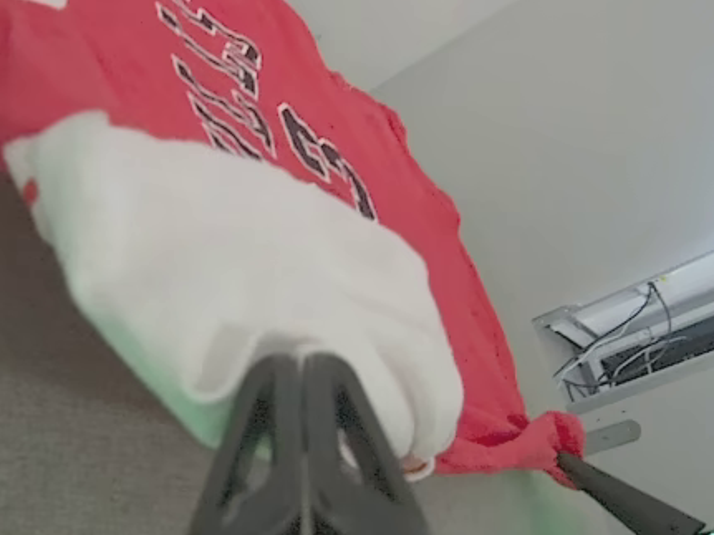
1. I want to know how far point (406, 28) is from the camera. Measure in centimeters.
77.8 centimeters
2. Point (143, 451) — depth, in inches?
8.8 inches
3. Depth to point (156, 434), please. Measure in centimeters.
23.1 centimeters
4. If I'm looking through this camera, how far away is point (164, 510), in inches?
8.8 inches
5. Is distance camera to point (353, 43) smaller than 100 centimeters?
yes
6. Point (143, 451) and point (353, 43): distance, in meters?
0.609 meters
